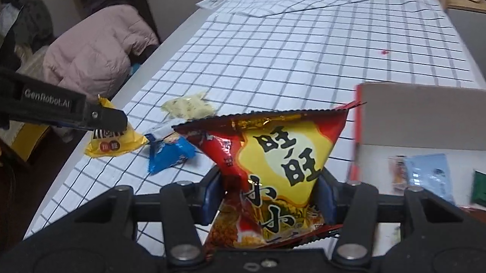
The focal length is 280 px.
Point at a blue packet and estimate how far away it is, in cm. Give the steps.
Location: (169, 148)
Endpoints: (157, 126), (174, 166)
Size in pixels = sqrt((174 - 157)**2 + (166 - 126)**2) = 43 px
True size ~ 6.6 cm
Depth = focal length * true size / size in pixels = 280 * 6.6 / 43 = 43.0 cm
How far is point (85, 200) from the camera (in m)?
0.370
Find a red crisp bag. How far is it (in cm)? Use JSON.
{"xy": [270, 157], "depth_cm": 11.9}
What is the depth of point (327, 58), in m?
0.573
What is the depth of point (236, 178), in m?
0.116
